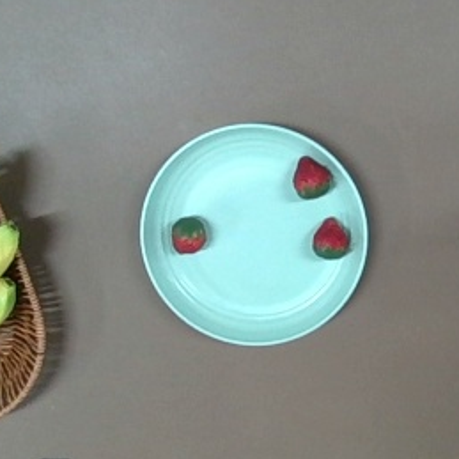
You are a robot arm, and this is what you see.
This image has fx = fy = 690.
Edge to edge, the pale mint-green plate @ (256, 287) spans 20 cm.
